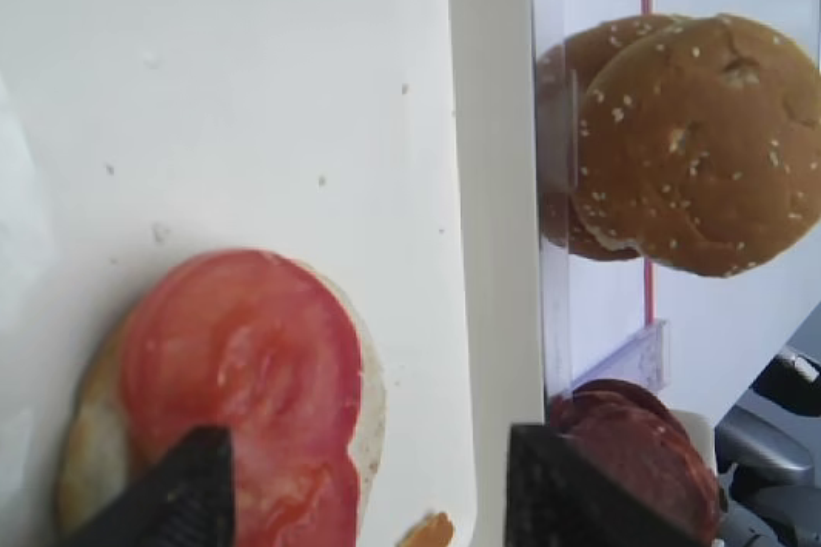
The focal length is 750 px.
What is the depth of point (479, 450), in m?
0.270
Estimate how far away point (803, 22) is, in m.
0.674
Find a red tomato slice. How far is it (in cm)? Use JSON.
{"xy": [239, 341], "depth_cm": 14.8}
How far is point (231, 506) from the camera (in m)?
0.117
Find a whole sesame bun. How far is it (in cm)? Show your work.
Position in the image: (709, 151)
Edge pixels: (700, 273), (718, 16)
Size in the image = √((718 − 700)² + (273 − 16)²) = 258 px
Physical size ≈ 8.0 cm
Distance from the camera = focal length × physical size ÷ size in the image = 750 × 8.0 ÷ 258 = 23.3 cm
